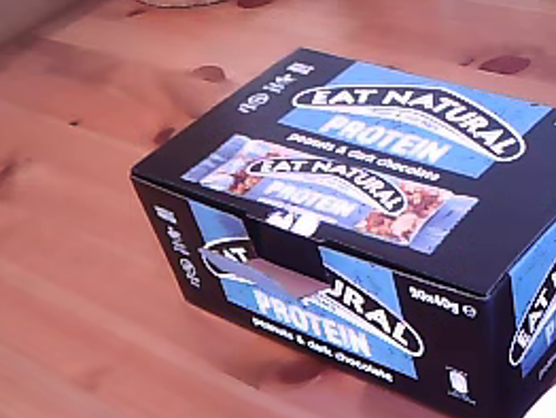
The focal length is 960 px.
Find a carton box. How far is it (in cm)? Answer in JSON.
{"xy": [427, 234], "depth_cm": 42.9}
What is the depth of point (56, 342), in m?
0.56
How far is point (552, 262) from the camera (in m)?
0.43
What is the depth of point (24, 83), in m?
0.84
